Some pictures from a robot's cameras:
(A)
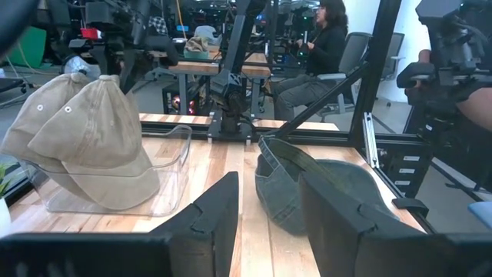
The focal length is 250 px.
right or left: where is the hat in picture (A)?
left
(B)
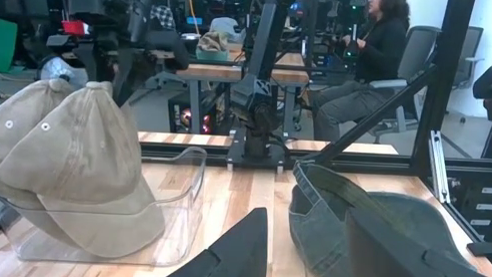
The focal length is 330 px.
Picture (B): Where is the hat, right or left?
left
